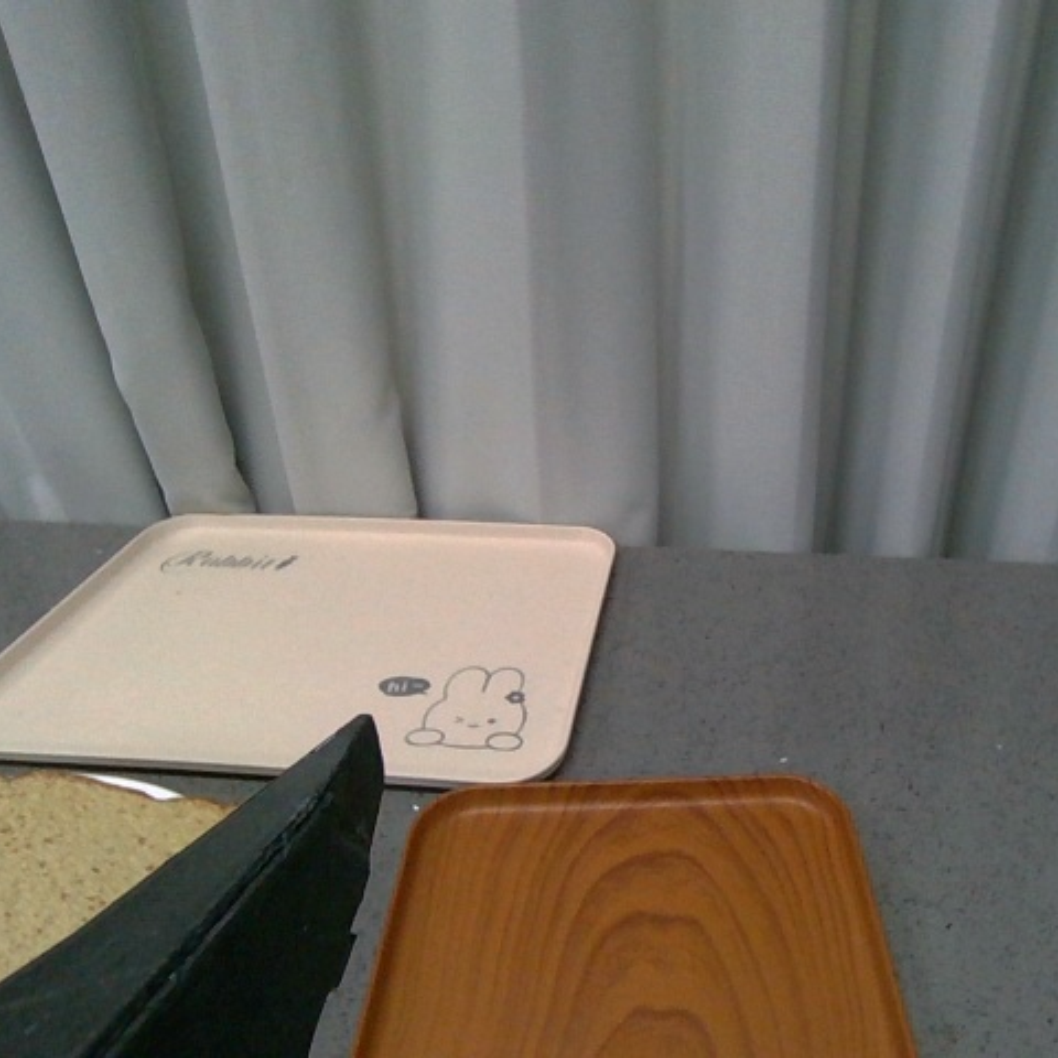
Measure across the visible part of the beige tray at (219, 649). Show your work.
True size ≈ 38.0 cm
Opposite edges: (23, 635), (587, 660)
Size in pixels = √((587 - 23)² + (660 - 635)²) = 565 px
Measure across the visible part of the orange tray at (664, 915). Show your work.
True size ≈ 22.1 cm
Opposite edges: (389, 916), (878, 916)
Size in pixels = 878 - 389 = 489 px
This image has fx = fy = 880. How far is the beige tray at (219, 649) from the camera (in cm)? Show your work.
Distance from the camera = focal length × true size / size in pixels = 880 × 38.0 / 565 = 59.2 cm
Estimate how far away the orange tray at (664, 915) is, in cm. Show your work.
Distance from the camera = focal length × true size / size in pixels = 880 × 22.1 / 489 = 39.8 cm
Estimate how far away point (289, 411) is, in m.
0.641
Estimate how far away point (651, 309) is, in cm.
60.9
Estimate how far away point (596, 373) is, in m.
0.622
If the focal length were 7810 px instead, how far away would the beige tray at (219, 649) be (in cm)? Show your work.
Distance from the camera = focal length × true size / size in pixels = 7810 × 38.0 / 565 = 525.3 cm
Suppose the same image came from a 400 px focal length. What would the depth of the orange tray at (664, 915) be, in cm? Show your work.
Distance from the camera = focal length × true size / size in pixels = 400 × 22.1 / 489 = 18.1 cm
